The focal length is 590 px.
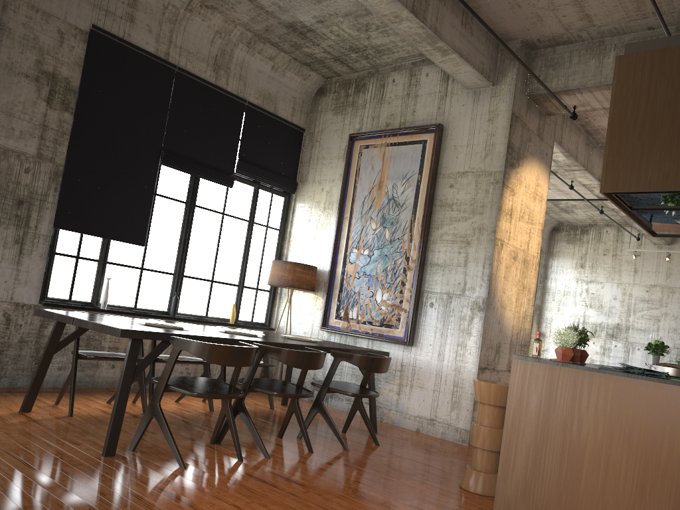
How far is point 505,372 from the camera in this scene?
8.01 m

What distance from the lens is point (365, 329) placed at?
8.52 m

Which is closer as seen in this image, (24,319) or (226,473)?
(226,473)

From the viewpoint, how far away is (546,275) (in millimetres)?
18403

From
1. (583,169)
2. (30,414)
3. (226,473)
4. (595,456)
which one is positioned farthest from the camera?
(583,169)

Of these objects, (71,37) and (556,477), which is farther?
(71,37)

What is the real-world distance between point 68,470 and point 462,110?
648cm

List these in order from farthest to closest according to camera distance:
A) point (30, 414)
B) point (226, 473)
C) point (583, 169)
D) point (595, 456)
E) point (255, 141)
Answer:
point (583, 169) → point (255, 141) → point (30, 414) → point (226, 473) → point (595, 456)

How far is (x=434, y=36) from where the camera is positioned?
674 centimetres

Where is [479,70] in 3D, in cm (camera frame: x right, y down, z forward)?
(178, -260, 751)

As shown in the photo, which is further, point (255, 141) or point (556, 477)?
point (255, 141)

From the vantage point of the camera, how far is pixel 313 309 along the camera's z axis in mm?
9310

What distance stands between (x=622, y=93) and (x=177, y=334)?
3.96m

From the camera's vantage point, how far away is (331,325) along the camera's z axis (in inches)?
352

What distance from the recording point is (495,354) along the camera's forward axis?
25.4ft

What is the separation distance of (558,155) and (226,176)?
18.7 ft

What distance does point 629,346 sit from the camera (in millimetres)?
16564

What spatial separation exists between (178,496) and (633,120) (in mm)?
4083

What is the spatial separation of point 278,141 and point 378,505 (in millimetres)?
6622

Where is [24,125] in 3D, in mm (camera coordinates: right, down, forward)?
(-3551, -1670, 6633)

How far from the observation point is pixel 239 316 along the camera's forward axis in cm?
932

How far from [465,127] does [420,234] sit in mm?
1587

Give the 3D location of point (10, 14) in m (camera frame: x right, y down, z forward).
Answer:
(-3.60, -2.84, 6.45)
